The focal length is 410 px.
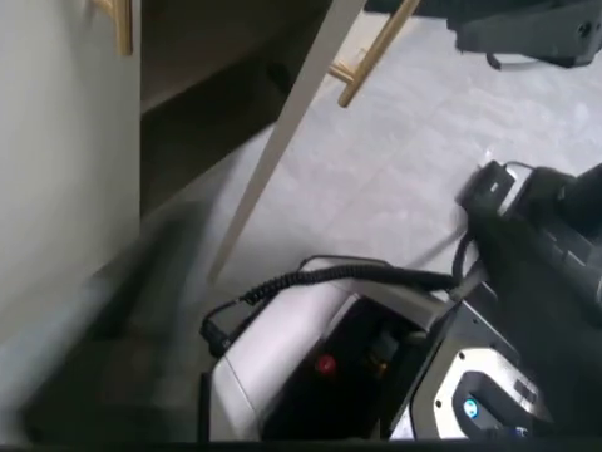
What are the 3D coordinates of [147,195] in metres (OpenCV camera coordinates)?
(-0.254, -0.051, 0.681)

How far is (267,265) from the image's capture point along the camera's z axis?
0.84 meters

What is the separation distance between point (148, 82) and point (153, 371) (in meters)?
0.48

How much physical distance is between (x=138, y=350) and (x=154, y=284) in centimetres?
11.7

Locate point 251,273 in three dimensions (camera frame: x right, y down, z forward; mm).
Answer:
(-99, 94, 825)

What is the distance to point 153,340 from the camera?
0.71m

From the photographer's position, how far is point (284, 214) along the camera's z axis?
35.17 inches

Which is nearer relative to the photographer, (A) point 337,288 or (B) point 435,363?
(B) point 435,363

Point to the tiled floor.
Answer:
(432, 150)

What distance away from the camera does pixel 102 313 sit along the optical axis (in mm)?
690

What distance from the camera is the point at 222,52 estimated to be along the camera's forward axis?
1.715ft

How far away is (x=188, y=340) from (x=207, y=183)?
0.31m

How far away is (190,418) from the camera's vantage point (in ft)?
2.27

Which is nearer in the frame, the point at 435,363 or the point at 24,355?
the point at 435,363

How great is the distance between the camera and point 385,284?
2.177 feet

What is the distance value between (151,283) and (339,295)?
34.4cm

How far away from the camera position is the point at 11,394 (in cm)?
60.4

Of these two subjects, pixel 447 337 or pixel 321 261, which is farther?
pixel 321 261
